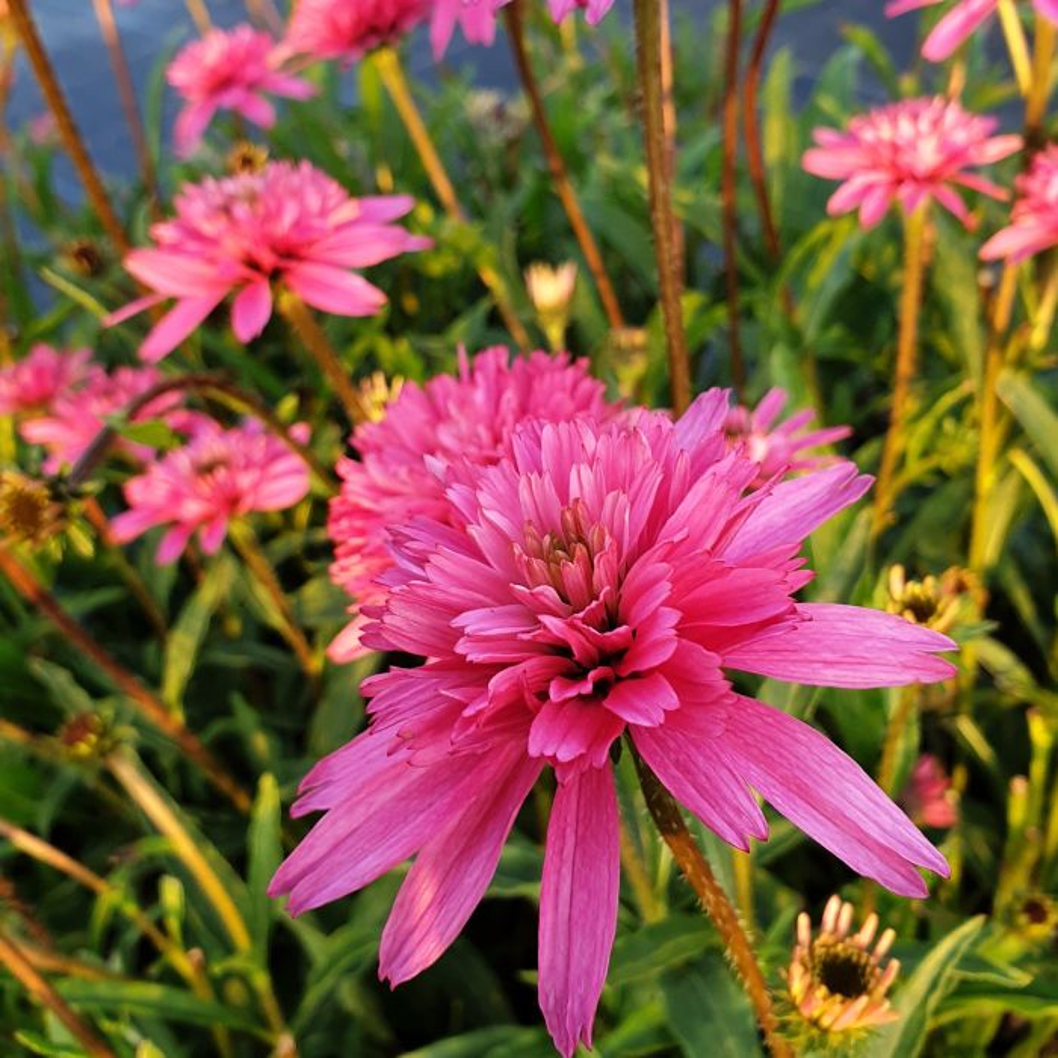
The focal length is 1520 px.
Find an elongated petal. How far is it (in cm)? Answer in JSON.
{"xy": [845, 649], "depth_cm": 23.0}
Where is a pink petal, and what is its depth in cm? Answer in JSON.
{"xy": [455, 869], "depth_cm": 23.1}
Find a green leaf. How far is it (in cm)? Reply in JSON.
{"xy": [156, 1004], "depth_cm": 34.2}
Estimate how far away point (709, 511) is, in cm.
22.9
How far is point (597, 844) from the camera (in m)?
0.228
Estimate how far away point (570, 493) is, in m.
0.244
